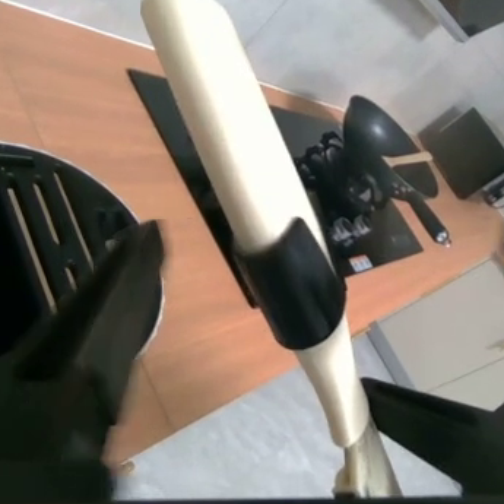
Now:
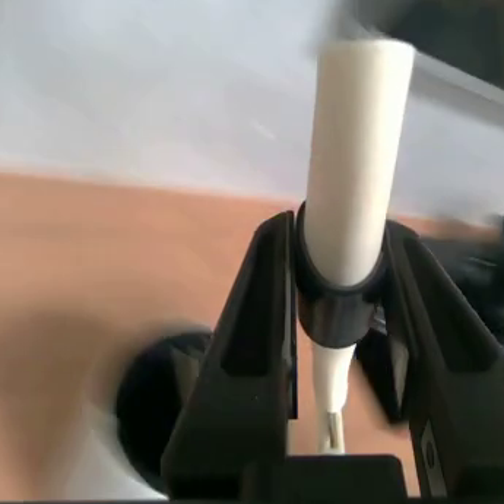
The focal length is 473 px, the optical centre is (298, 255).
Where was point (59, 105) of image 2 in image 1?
out of view
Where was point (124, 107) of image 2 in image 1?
out of view
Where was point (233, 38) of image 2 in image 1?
out of view
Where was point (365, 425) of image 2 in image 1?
[227, 298]
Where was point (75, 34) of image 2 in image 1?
out of view
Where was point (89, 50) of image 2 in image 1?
out of view
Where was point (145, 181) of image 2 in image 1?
out of view
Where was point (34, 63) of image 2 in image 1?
out of view
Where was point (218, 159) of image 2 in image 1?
out of view
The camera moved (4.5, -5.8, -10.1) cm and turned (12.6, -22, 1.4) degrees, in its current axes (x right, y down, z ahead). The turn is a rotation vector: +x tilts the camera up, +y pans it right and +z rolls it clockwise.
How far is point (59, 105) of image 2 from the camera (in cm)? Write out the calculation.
Match in image 1: out of view, so can't triangulate
Depth by eye ≈ 65.2 cm
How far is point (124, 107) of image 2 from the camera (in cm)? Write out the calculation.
Match in image 1: out of view, so can't triangulate
Depth by eye ≈ 68.9 cm
